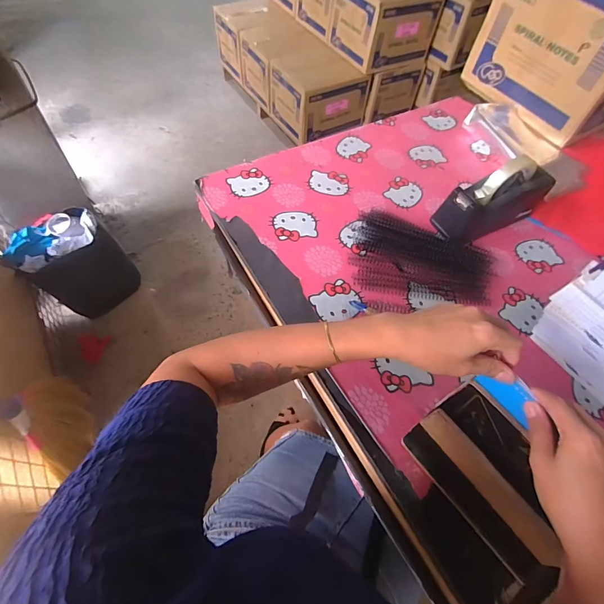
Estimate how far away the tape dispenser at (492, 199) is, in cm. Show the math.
Endpoints: (438, 233), (550, 175)
True span ~ 22.5 cm
Span in pixels = sqrt((550 - 438)**2 + (233 - 175)**2) = 126 px
Focal length ~ 360 px
Distance from the camera = focal length * true span / span in pixels = 360 * 22.5 / 126 = 64.3 cm
